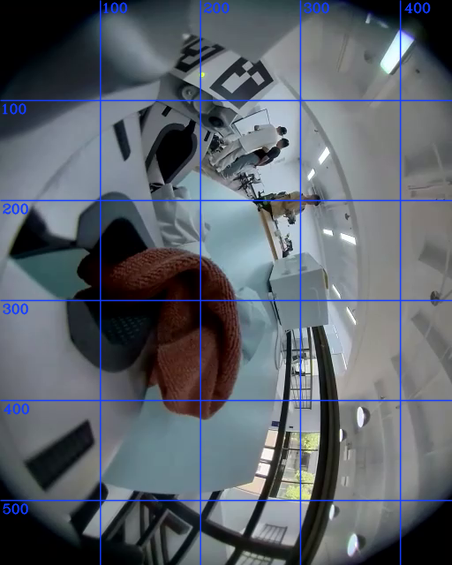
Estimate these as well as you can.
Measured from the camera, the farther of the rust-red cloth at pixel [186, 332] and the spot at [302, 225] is the spot at [302, 225].
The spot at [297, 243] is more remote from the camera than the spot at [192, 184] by 5.14 meters.
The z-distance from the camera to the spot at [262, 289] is 0.55 meters.
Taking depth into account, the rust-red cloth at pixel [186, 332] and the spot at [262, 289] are 0.50 meters apart.
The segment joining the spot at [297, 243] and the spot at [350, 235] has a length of 2.27 meters.
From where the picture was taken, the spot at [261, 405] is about 0.33 meters away.
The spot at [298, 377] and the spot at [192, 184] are 6.11 meters apart.
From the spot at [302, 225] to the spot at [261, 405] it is 6.35 meters.
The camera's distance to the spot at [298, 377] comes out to 4.19 meters.
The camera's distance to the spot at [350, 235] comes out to 3.41 meters.
